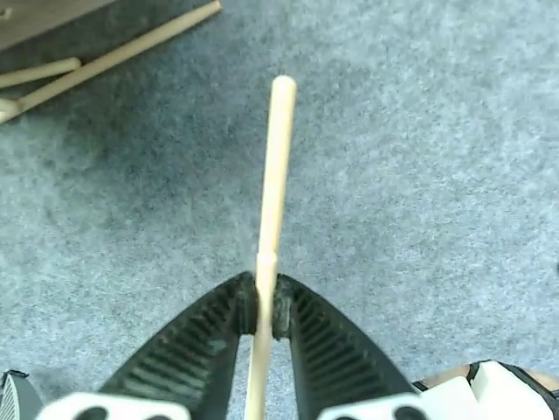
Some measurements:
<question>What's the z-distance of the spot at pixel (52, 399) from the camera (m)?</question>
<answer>Estimated at 0.280 metres.</answer>
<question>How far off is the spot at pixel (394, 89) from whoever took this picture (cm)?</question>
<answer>18.9 centimetres, roughly.</answer>
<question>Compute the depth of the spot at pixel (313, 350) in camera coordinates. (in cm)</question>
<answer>Roughly 9.5 centimetres.</answer>
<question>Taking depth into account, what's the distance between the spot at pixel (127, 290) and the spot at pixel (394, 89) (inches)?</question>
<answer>About 7.5 inches apart.</answer>
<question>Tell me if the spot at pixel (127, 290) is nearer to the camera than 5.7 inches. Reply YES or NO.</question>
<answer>NO.</answer>
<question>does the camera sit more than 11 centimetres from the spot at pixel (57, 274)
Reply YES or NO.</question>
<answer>YES.</answer>
